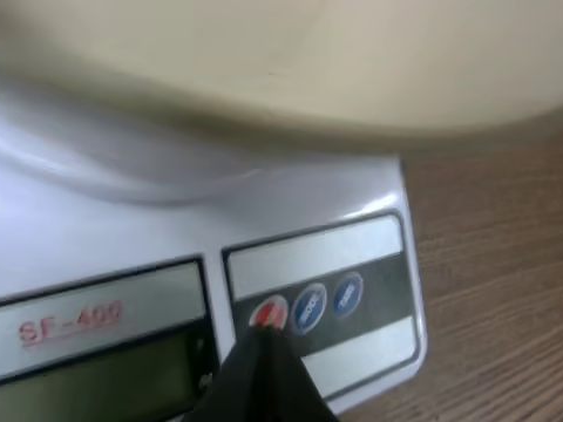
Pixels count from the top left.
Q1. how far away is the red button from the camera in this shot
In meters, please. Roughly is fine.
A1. 0.11 m

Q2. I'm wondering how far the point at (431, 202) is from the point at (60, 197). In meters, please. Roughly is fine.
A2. 0.15 m

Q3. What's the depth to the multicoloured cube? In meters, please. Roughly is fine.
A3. I can't find the multicoloured cube in this picture.

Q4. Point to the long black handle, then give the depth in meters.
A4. I don't see a long black handle.

